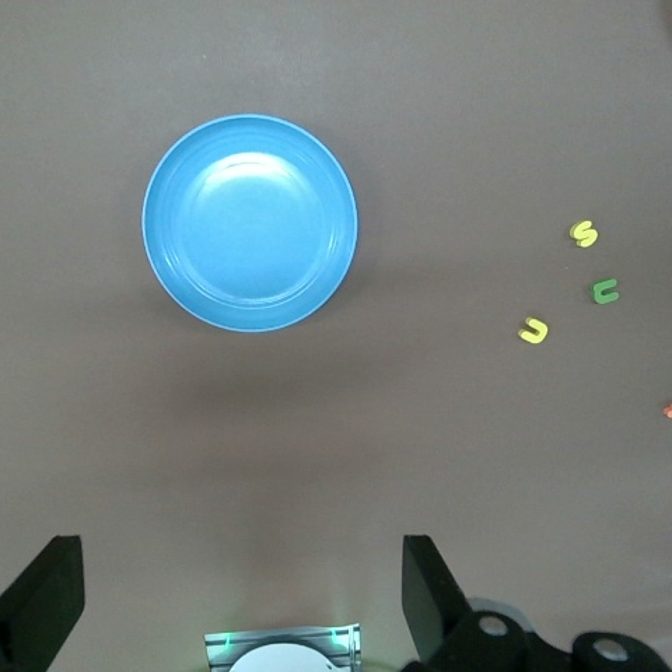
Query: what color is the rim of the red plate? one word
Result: Blue
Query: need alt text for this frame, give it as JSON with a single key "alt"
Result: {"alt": "Wrist camera view of a round blue plate and small colored letter shapes on a plain grey-brown surface, with black gripper fingers at the bottom"}
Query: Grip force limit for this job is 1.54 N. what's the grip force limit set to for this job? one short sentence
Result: The grip force limit is 1.54 N.
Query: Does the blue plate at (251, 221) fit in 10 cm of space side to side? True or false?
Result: False
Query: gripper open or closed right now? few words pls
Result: Open, fingers spread apart
